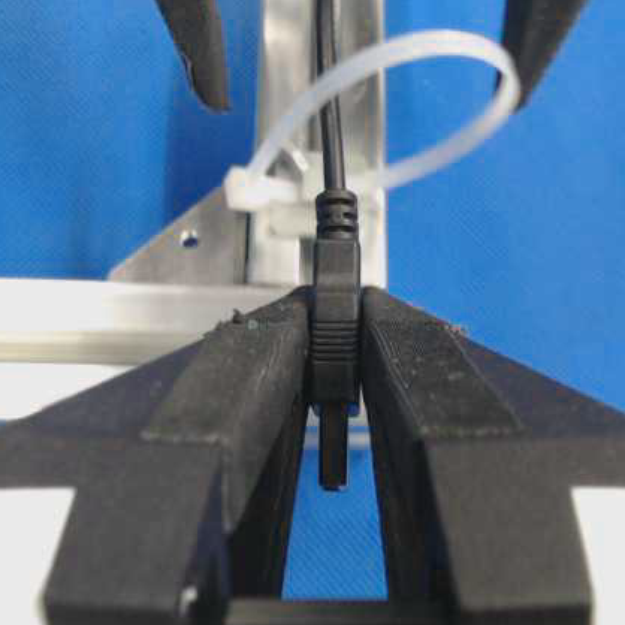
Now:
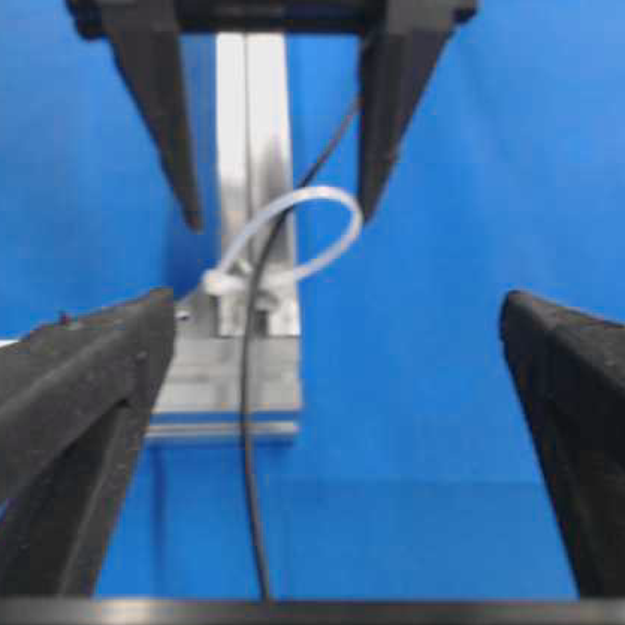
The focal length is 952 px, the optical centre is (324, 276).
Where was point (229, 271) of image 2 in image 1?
[272, 168]
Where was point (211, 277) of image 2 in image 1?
[242, 179]
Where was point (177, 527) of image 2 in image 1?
hidden
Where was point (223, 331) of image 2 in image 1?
[257, 271]
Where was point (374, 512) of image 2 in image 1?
hidden
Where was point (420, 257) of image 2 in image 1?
[586, 138]
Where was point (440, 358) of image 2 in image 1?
[612, 313]
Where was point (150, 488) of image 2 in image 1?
hidden
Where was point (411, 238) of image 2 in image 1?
[572, 104]
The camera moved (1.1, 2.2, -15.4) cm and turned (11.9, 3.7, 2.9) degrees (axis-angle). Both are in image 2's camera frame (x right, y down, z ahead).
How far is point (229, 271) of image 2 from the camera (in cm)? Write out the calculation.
In image 1: (272, 168)
Lens distortion: small
Without the rotation = (272, 168) rotated by (-11.9, -3.7, -2.9) degrees = (210, 371)
Disparity in y = 371 - 271 = 100 px
Pixels from centre = 371 - 276 = 95 px
Depth = (focal length * move down - pixels from centre * move ahead) / disparity = (952 * 2.2 - 95 * (-15.4)) / 100 = (2094.4 - (-1463)) / 100 = 3557.4 / 100 = 35.6 cm
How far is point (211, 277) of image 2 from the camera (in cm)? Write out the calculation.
In image 1: (242, 179)
Lens distortion: small
Without the rotation = (242, 179) rotated by (-11.9, -3.7, -2.9) degrees = (180, 383)
Disparity in y = 383 - 277 = 106 px
Pixels from centre = 383 - 276 = 107 px
Depth = (focal length * move down - pixels from centre * move ahead) / disparity = (952 * 2.2 - 107 * (-15.4)) / 106 = (2094.4 - (-1647.8)) / 106 = 3742.2 / 106 = 35.3 cm
